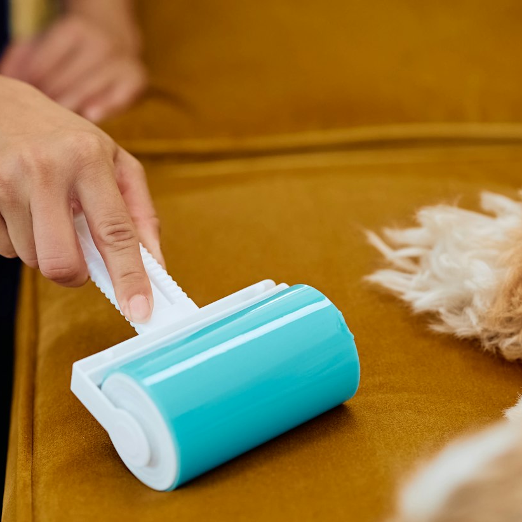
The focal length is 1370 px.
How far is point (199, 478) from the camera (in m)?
0.622
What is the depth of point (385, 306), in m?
0.753
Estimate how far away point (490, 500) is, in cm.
46.9
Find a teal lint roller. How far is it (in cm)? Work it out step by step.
Pixel: (213, 373)
Endpoints: (78, 398), (352, 345)
Apparent size = √((352 − 78)² + (398 − 345)²) = 279 px
Actual size ≈ 12.5 cm
Depth = focal length × actual size / apparent size = 1370 × 12.5 / 279 = 61.4 cm
